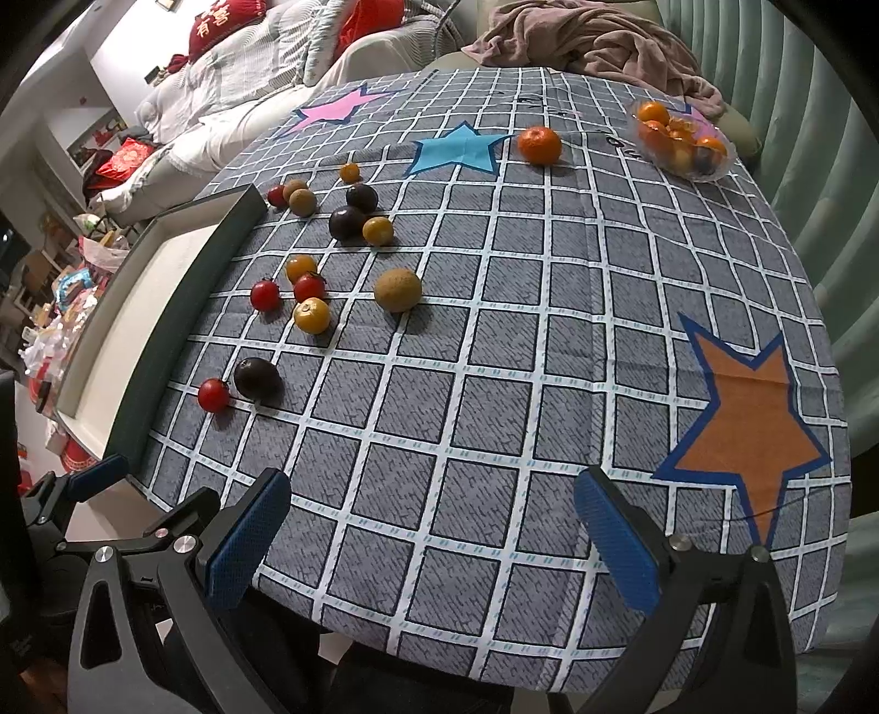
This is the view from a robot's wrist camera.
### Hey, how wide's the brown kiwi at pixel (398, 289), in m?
I'd estimate 0.027 m.

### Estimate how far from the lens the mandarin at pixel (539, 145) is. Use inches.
Maybe 8.9 in.

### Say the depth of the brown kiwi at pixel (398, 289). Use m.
The brown kiwi at pixel (398, 289) sits about 0.182 m away.

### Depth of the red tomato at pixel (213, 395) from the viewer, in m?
Somewhere near 0.181 m.

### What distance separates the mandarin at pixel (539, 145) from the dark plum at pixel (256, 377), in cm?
Estimated: 27.8 cm.

